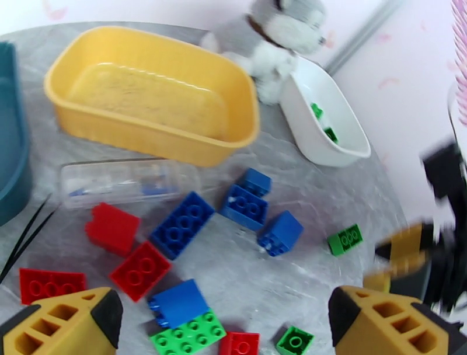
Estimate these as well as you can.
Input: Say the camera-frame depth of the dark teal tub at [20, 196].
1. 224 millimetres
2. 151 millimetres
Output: 2. 151 millimetres
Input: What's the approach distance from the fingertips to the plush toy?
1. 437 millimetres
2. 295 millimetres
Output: 2. 295 millimetres
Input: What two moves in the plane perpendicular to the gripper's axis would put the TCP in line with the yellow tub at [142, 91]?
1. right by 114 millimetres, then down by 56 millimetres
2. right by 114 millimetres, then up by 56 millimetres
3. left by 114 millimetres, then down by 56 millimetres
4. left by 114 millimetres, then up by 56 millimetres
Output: 4. left by 114 millimetres, then up by 56 millimetres
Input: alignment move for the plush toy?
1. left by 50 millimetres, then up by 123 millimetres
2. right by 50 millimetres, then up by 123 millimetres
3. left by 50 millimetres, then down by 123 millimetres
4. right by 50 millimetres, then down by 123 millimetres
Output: 2. right by 50 millimetres, then up by 123 millimetres
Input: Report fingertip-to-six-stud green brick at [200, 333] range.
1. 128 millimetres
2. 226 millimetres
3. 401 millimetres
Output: 1. 128 millimetres
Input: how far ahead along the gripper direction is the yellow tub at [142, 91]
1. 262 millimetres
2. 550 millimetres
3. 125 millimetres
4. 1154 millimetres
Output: 1. 262 millimetres
